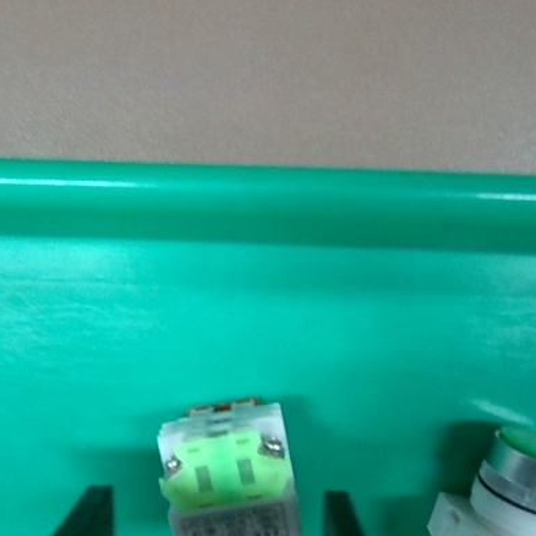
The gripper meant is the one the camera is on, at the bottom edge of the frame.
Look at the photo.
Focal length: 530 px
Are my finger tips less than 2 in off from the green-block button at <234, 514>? Yes.
